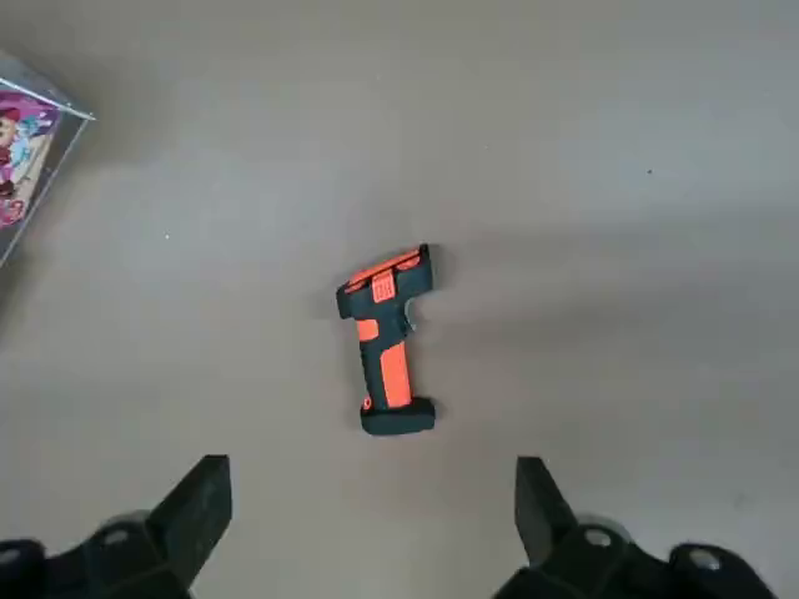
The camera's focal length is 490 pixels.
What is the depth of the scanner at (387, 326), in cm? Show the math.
True span ≈ 18.6 cm
Edge pixels: (383, 263), (395, 433)
Span in the image = √((395 - 383)² + (433 - 263)²) = 170 px
Depth = focal length · true span / span in the image = 490 · 18.6 / 170 = 53.6 cm
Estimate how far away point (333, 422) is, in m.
0.542
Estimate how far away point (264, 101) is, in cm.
48.9
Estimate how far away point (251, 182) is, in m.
0.502
